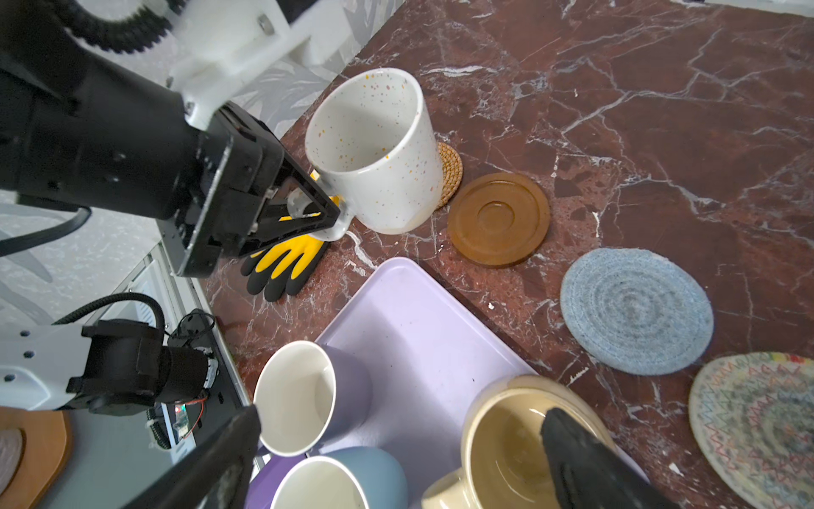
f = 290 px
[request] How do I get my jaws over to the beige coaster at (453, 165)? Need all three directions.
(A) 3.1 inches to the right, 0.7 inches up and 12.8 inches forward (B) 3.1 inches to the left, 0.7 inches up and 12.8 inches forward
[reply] A
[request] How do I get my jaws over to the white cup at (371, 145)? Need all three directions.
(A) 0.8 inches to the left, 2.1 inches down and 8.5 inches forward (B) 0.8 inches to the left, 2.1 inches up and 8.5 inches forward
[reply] B
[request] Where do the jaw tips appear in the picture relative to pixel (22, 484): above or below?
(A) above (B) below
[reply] A
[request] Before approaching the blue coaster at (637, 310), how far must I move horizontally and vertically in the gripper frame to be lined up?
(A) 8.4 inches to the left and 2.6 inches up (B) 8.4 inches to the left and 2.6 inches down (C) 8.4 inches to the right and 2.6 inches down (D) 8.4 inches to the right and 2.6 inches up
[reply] C
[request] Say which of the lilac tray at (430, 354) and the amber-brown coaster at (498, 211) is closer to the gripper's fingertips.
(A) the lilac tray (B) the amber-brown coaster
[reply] A
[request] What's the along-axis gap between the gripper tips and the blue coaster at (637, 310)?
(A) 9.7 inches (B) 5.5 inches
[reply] B
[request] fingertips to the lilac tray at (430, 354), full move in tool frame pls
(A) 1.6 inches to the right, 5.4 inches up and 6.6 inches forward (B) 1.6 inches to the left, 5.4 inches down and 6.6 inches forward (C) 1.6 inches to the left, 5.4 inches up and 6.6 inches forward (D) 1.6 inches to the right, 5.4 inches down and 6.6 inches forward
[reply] D
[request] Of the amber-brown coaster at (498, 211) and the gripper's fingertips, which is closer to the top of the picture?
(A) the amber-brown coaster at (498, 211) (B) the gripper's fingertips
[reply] A
